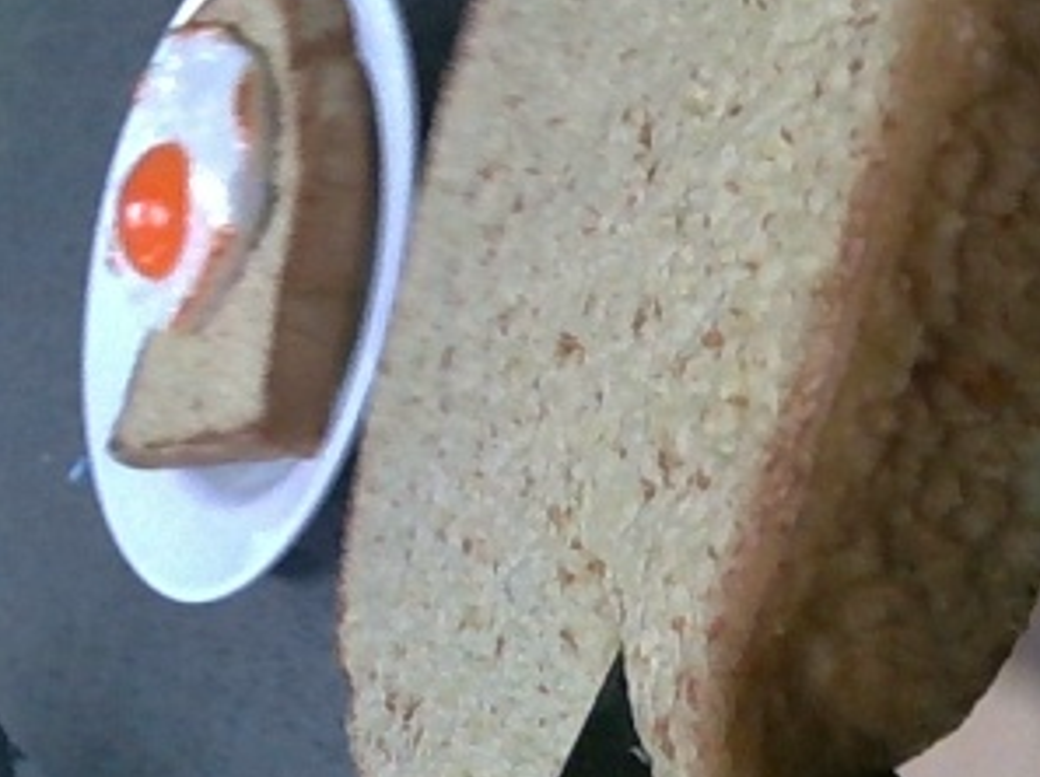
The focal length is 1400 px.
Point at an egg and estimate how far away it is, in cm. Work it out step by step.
Location: (190, 166)
Opposite edges: (168, 327), (215, 29)
Span in pixels = sqrt((215 - 168)^2 + (327 - 29)^2) = 302 px
Real span: about 8.0 cm
Depth = focal length * real span / span in pixels = 1400 * 8.0 / 302 = 37.1 cm
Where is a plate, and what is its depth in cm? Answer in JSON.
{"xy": [197, 533], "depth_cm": 40.8}
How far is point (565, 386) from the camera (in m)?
0.130
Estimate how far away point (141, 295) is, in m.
0.388
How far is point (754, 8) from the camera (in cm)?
9.5
